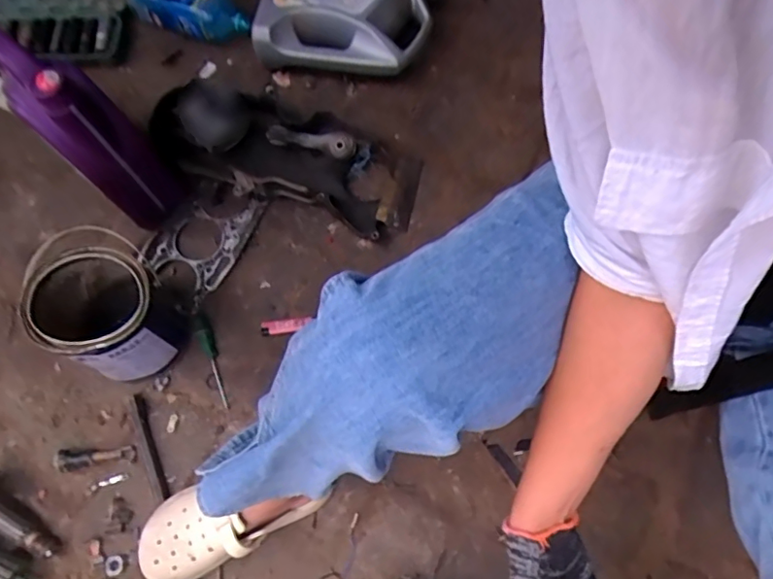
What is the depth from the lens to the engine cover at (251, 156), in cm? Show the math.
Opposite edges: (148, 123), (377, 206)
Physical size across the view ~ 37.7 cm
Size in pixels = sqrt((377 - 148)**2 + (206 - 123)**2) = 244 px
Focal length ~ 540 px
Distance = focal length * physical size / size in pixels = 540 * 37.7 / 244 = 83.4 cm
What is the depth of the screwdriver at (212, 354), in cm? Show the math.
Opposite edges: (195, 316), (229, 407)
Physical size across the view ~ 14.1 cm
Size in pixels = sqrt((229 - 195)**2 + (407 - 316)**2) = 97 px
Distance = focal length * physical size / size in pixels = 540 * 14.1 / 97 = 78.5 cm
